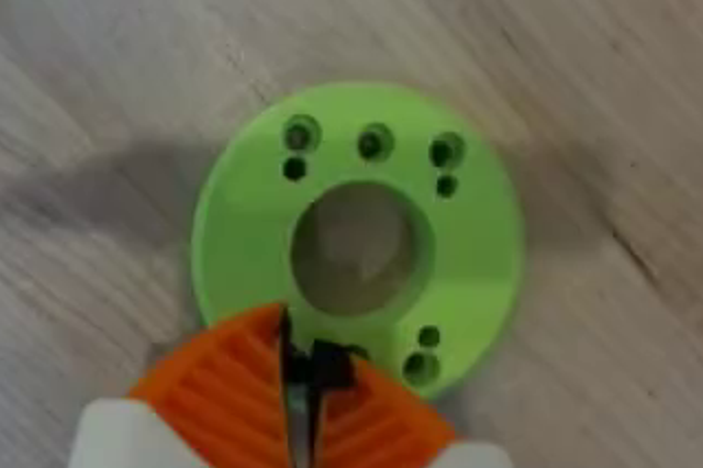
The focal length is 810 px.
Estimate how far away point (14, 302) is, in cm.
21.8
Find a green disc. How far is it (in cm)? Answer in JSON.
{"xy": [350, 132], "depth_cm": 20.5}
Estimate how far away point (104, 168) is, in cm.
21.6
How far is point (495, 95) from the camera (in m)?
0.226
